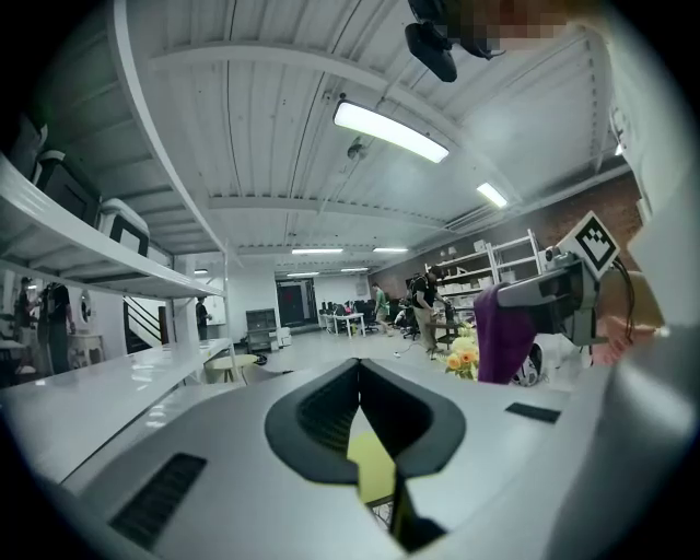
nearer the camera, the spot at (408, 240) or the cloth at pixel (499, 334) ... the cloth at pixel (499, 334)
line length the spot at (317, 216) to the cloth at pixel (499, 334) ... 2.8 m
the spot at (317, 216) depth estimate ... 2.6 m
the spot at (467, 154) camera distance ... 1.7 m
